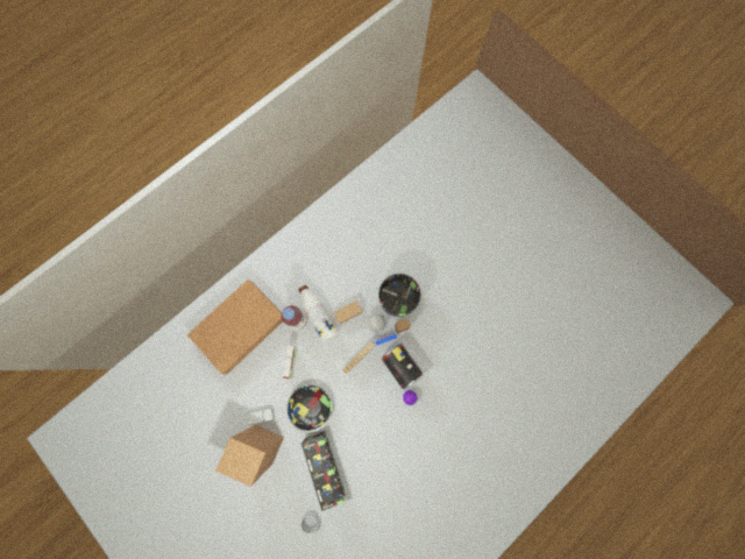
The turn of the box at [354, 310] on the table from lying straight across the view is 28°.
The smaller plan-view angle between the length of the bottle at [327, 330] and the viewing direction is 32°.
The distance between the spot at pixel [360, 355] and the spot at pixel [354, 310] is 132 mm.
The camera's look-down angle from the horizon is 78°.
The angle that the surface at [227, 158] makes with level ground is 90°.
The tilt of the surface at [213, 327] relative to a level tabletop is 0°.
